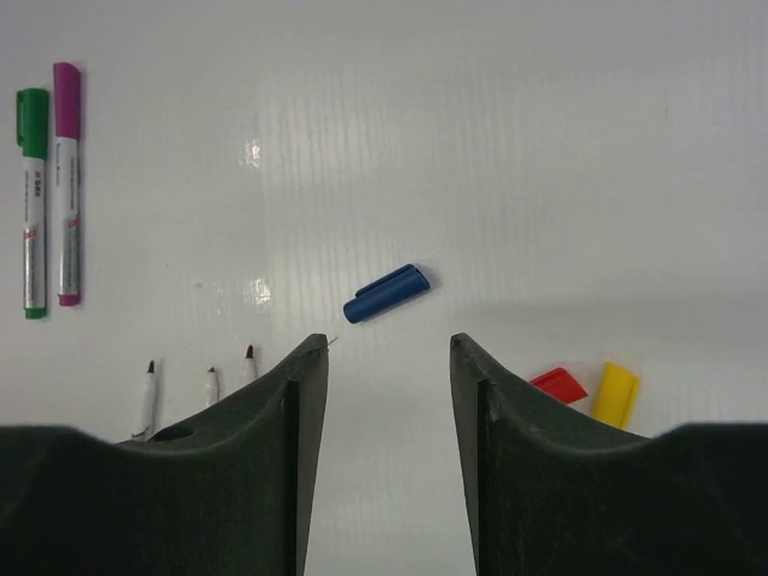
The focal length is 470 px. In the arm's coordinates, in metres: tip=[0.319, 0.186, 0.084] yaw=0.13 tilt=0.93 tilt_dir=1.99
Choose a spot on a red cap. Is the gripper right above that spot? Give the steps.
Red cap: at (558, 384)
Where the gripper would land: (443, 327)
Offset right in the image ≈ 0.049 m
Offset up in the image ≈ -0.021 m
Image right, in the arm's axes = (cos(yaw), sin(yaw)) = (cos(0.13), sin(0.13)) = (0.992, 0.130)
Image up, in the arm's axes = (-sin(yaw), cos(yaw)) = (-0.130, 0.992)
Move = offset right · image right + offset up · image up = 0.049 · (0.992, 0.130) + (-0.021) · (-0.130, 0.992) = (0.051, -0.014) m
Goal = tip + move = (0.319, 0.186) + (0.051, -0.014) = (0.370, 0.172) m
Length of the move = √(0.051² + (-0.014)²) = 0.053 m
Lined up (within 0.02 m)? 0.053 ≥ 0.02, so no
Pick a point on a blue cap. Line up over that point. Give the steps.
Blue cap: at (387, 294)
Where the gripper would land: (443, 327)
Offset right in the image ≈ -0.024 m
Offset up in the image ≈ 0.015 m
Image right, in the arm's axes = (cos(yaw), sin(yaw)) = (cos(0.13), sin(0.13)) = (0.992, 0.130)
Image up, in the arm's axes = (-sin(yaw), cos(yaw)) = (-0.130, 0.992)
Move = offset right · image right + offset up · image up = -0.024 · (0.992, 0.130) + 0.015 · (-0.130, 0.992) = (-0.026, 0.012) m
Goal = tip + move = (0.319, 0.186) + (-0.026, 0.012) = (0.293, 0.198) m
Length of the move = √((-0.026)² + 0.012²) = 0.029 m
Lined up already (within 0.02 m)? 0.029 ≥ 0.02, so no
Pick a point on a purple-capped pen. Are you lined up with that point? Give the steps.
Purple-capped pen: at (66, 180)
Where the gripper would land: (443, 327)
Offset right in the image ≈ -0.223 m
Offset up in the image ≈ 0.082 m
Image right, in the arm's axes = (cos(yaw), sin(yaw)) = (cos(0.13), sin(0.13)) = (0.992, 0.130)
Image up, in the arm's axes = (-sin(yaw), cos(yaw)) = (-0.130, 0.992)
Move = offset right · image right + offset up · image up = -0.223 · (0.992, 0.130) + 0.082 · (-0.130, 0.992) = (-0.232, 0.052) m
Goal = tip + move = (0.319, 0.186) + (-0.232, 0.052) = (0.087, 0.238) m
Length of the move = √((-0.232)² + 0.052²) = 0.238 m
Lined up (within 0.02 m)? 0.238 ≥ 0.02, so no
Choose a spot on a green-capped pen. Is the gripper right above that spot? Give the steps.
Green-capped pen: at (33, 204)
Where the gripper would land: (443, 327)
Offset right in the image ≈ -0.253 m
Offset up in the image ≈ 0.069 m
Image right, in the arm's axes = (cos(yaw), sin(yaw)) = (cos(0.13), sin(0.13)) = (0.992, 0.130)
Image up, in the arm's axes = (-sin(yaw), cos(yaw)) = (-0.130, 0.992)
Move = offset right · image right + offset up · image up = -0.253 · (0.992, 0.130) + 0.069 · (-0.130, 0.992) = (-0.260, 0.036) m
Goal = tip + move = (0.319, 0.186) + (-0.260, 0.036) = (0.059, 0.222) m
Length of the move = √((-0.260)² + 0.036²) = 0.262 m
Lined up (within 0.02 m)? 0.262 ≥ 0.02, so no
